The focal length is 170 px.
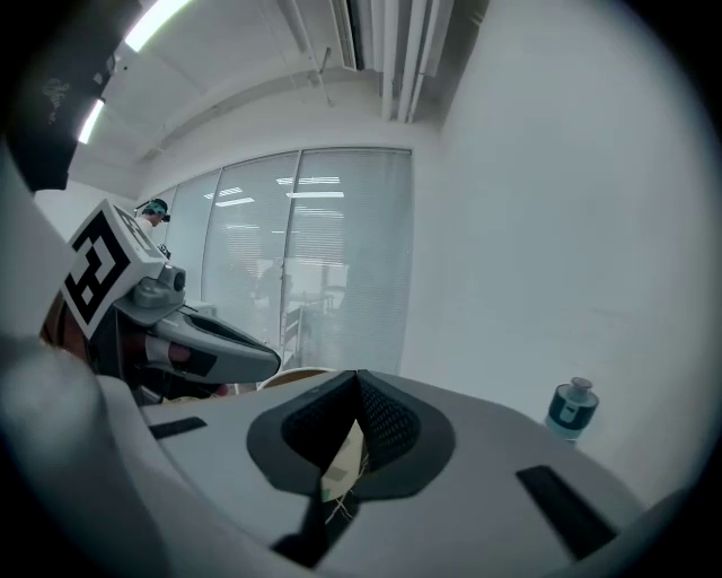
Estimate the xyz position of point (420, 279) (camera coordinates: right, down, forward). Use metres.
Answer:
(0.469, -0.064, 1.286)

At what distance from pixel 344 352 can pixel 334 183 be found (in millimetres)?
1506

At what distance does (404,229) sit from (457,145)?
79.7 cm

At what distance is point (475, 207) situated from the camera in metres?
0.805

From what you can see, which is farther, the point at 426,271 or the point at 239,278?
the point at 239,278

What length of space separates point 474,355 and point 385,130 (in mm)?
1954

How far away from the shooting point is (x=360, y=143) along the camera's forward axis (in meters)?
1.316

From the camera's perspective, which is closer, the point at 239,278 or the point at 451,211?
the point at 451,211

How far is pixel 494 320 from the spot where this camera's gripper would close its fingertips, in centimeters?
75.9

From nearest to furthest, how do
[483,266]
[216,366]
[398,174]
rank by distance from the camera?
[216,366] < [483,266] < [398,174]

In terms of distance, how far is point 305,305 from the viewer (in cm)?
143.5

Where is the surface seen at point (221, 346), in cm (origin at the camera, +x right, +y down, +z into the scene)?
(-9.7, 4.1, 9.7)

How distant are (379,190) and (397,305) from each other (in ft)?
3.282

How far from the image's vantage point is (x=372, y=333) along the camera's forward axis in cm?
139.1

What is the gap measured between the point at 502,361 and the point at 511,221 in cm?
55.3

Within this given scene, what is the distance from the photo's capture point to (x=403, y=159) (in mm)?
1327

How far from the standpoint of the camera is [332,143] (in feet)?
4.388

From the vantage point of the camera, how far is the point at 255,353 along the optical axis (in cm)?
11.6

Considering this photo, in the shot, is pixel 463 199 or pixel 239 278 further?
pixel 239 278

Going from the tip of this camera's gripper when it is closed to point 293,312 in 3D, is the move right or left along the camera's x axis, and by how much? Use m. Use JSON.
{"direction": "left", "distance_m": 0.498}

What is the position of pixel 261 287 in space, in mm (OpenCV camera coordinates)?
(-923, -3, 1461)

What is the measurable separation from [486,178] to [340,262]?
3.793ft

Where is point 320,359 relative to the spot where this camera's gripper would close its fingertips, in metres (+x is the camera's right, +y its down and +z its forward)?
(-0.343, 0.591, 1.331)

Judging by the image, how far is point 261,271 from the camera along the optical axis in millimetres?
1457

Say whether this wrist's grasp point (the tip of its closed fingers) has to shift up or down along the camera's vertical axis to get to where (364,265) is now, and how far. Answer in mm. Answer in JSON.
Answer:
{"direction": "up", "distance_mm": 231}

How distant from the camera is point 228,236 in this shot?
148.0 cm

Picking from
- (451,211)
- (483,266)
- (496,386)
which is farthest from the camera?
(451,211)
